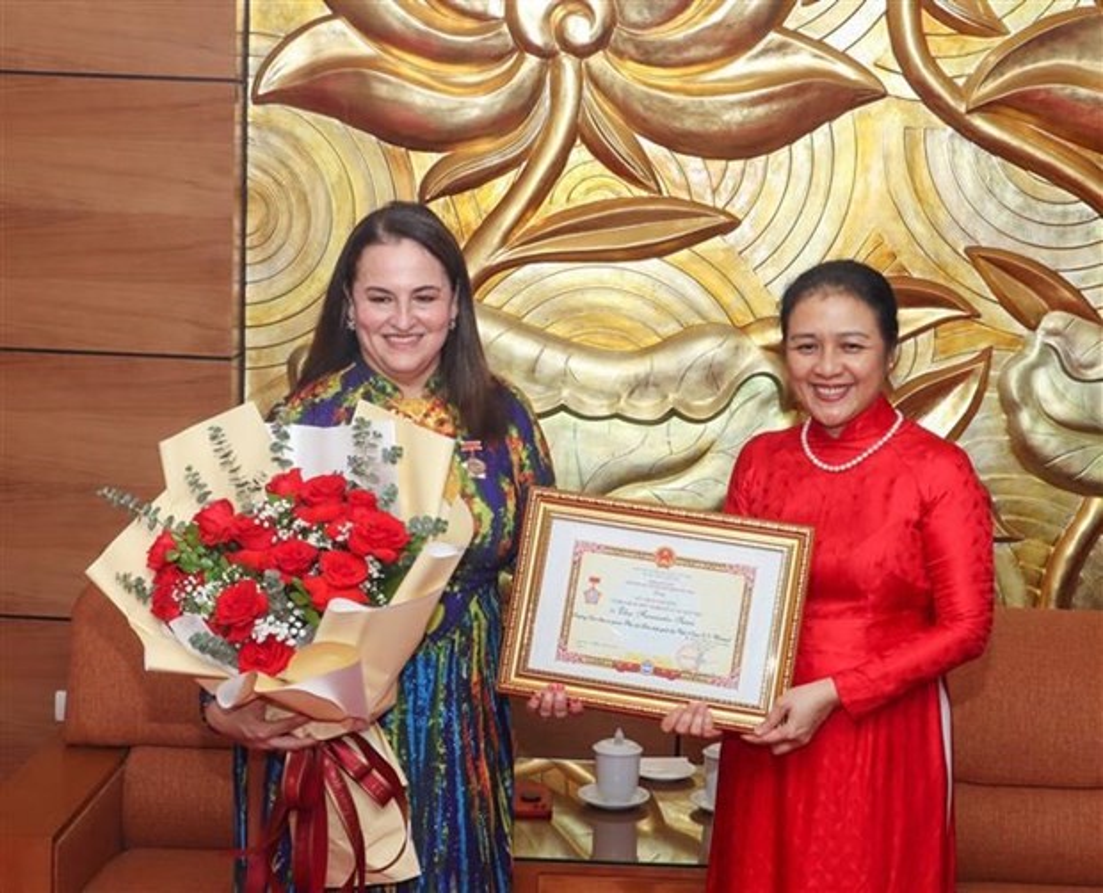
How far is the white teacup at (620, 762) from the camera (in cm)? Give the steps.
Edges: (618, 728), (625, 803)
Physical size: about 13.0 cm
Size in the image = sqrt((625 - 618)^2 + (803 - 728)^2) = 75 px
Focal length: about 1530 px
Depth = focal length * physical size / size in the image = 1530 * 13.0 / 75 = 265.2 cm
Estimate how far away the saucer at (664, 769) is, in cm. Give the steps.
Edges: (639, 769), (697, 769)
Physical size: about 10.5 cm
Size in the image = 697 - 639 = 58 px
Depth = focal length * physical size / size in the image = 1530 * 10.5 / 58 = 277.0 cm
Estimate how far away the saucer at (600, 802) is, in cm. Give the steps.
Edges: (577, 795), (649, 799)
Physical size: about 12.4 cm
Size in the image = sqrt((649 - 577)^2 + (799 - 795)^2) = 72 px
Depth = focal length * physical size / size in the image = 1530 * 12.4 / 72 = 263.5 cm
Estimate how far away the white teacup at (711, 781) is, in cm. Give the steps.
Edges: (711, 743), (711, 810)
Physical size: about 11.9 cm
Size in the image = 810 - 743 = 67 px
Depth = focal length * physical size / size in the image = 1530 * 11.9 / 67 = 271.7 cm
